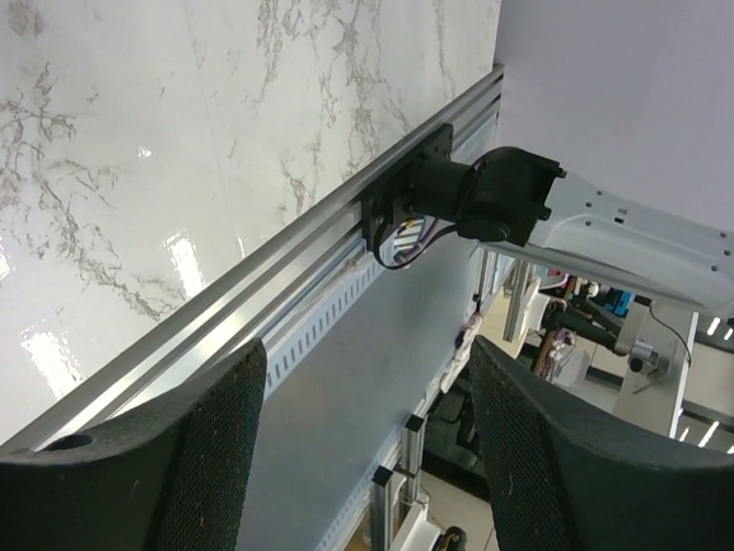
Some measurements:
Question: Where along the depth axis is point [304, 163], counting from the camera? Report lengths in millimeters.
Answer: About 379 millimeters.

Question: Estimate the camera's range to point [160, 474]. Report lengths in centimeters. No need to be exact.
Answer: Its depth is about 8 centimeters.

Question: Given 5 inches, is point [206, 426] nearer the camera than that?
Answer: yep

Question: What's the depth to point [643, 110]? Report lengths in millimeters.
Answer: 671 millimeters.

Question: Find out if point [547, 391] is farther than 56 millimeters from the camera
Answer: yep

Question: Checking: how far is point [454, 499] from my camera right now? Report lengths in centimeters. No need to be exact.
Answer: That's 407 centimeters.

